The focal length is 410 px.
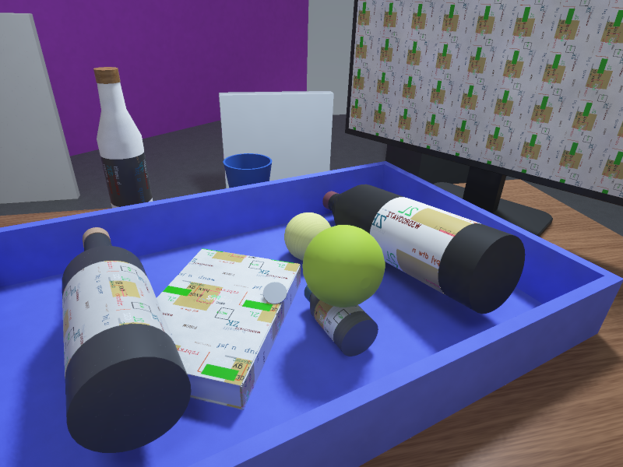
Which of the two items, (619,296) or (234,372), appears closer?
(234,372)

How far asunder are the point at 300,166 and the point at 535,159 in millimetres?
1930

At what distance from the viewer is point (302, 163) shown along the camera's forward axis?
248.4 centimetres

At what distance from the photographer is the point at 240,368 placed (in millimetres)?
364

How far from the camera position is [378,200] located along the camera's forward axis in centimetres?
53.8

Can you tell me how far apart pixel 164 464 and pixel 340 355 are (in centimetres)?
18.5

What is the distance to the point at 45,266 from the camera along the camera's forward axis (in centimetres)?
51.8

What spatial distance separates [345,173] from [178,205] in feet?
0.89

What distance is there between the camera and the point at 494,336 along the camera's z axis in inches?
13.77

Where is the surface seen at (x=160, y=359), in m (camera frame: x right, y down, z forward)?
(-0.099, 0.083, 0.272)

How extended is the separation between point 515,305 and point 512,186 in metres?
0.42

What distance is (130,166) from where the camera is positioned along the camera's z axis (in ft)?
1.96

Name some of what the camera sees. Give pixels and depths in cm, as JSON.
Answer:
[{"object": "coin", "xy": [275, 293], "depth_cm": 44.8}, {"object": "ball", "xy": [303, 232], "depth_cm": 53.6}, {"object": "bottle", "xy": [117, 352], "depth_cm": 26.6}]

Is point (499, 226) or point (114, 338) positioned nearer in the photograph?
point (114, 338)

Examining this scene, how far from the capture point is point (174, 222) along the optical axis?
577 mm

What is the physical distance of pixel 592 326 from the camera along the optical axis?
0.45 m

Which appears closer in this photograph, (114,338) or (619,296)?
(114,338)

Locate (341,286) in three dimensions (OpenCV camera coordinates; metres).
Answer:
(0.027, 0.049, 0.377)
